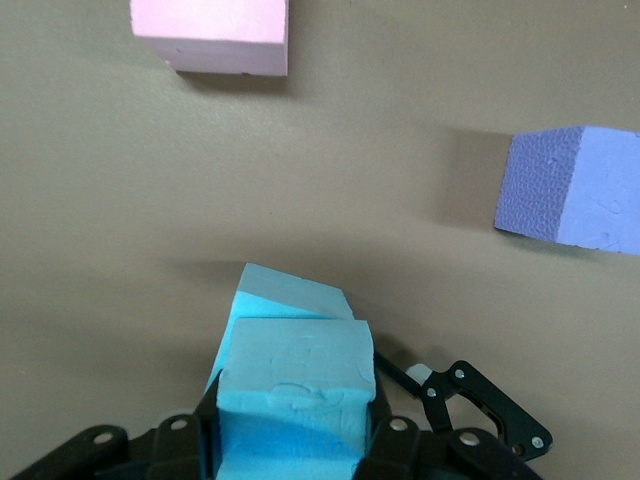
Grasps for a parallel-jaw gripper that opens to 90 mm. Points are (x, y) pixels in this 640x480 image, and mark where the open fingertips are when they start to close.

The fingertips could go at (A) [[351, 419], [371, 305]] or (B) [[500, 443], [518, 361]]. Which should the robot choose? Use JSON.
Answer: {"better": "B", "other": "misses"}

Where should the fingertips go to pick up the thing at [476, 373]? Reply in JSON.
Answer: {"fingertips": [[396, 393], [547, 404]]}

